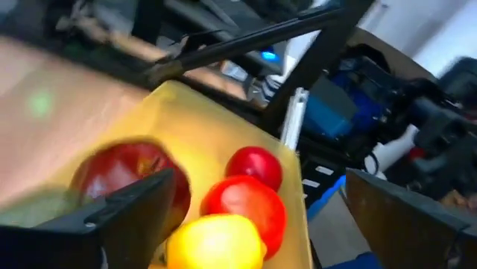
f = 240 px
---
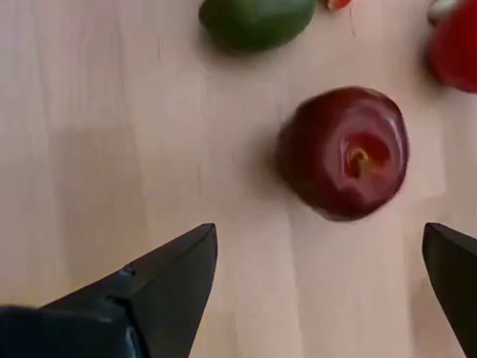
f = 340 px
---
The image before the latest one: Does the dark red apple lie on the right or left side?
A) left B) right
A) left

